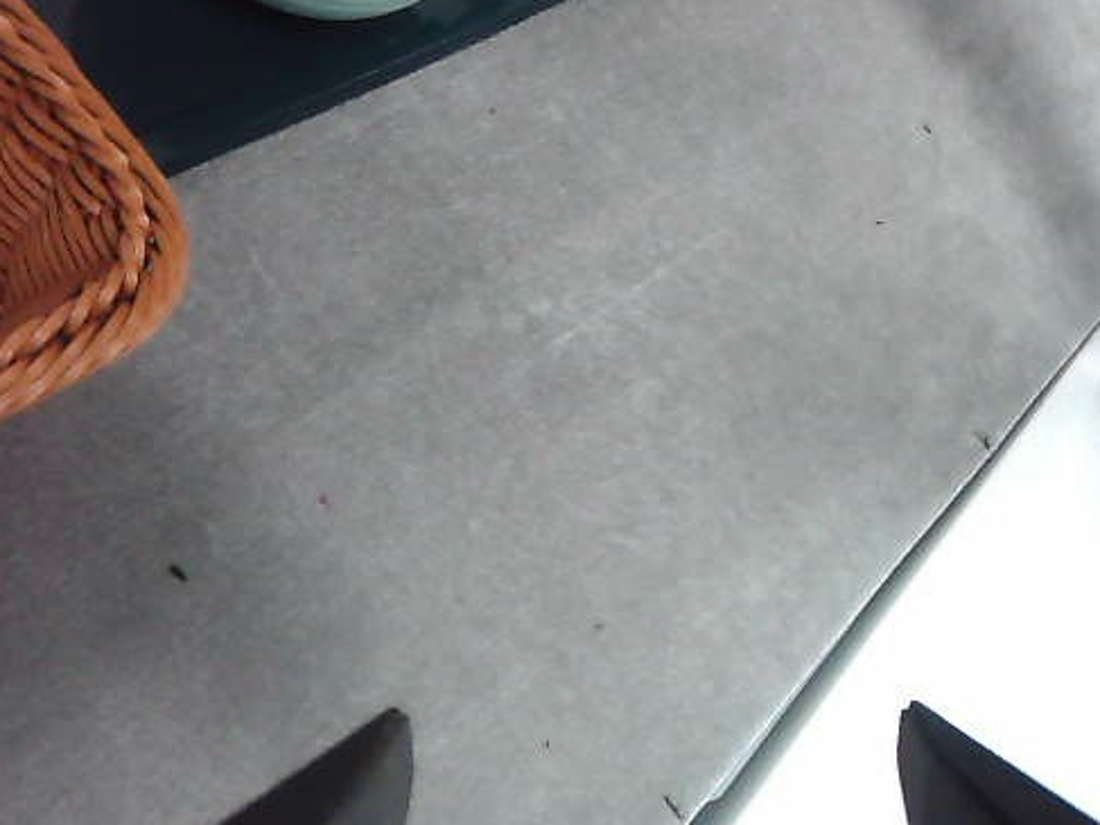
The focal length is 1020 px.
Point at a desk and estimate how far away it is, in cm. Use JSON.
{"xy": [595, 396], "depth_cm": 35.4}
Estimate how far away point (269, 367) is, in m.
0.302
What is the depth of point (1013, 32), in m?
0.559
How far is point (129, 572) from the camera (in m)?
0.267
